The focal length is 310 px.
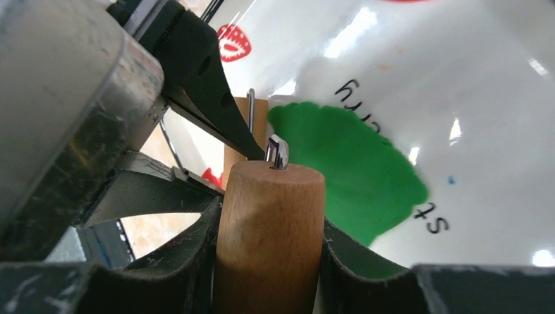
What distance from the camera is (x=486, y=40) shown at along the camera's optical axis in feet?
0.512

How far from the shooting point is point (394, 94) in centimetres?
18.4

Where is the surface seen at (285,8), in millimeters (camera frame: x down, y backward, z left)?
(-109, -224, -6)

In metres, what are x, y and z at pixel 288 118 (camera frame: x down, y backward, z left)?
(-0.028, -0.225, -0.008)

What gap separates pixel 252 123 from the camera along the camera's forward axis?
20.5 cm

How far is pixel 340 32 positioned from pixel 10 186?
0.649 ft

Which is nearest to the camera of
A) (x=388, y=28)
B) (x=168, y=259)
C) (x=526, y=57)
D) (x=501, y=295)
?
(x=501, y=295)

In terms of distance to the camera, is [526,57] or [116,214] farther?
[526,57]

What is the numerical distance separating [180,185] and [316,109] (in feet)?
0.369

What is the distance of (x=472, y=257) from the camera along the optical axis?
6.49 inches

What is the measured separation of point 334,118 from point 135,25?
14.0 centimetres

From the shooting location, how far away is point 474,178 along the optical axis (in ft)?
0.533

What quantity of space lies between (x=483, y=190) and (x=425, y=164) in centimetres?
3.1

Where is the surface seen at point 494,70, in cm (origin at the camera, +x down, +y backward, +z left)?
(-4.4, -15.5, -11.1)

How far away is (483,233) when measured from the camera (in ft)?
0.528

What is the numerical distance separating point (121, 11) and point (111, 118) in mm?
61

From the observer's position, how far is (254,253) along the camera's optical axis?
0.079 m

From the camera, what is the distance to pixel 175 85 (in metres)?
0.101

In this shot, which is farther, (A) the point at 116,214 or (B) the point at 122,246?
(B) the point at 122,246

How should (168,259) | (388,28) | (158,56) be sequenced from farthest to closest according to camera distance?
1. (388,28)
2. (158,56)
3. (168,259)

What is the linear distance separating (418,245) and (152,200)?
15.1 centimetres

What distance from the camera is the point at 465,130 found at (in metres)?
0.164
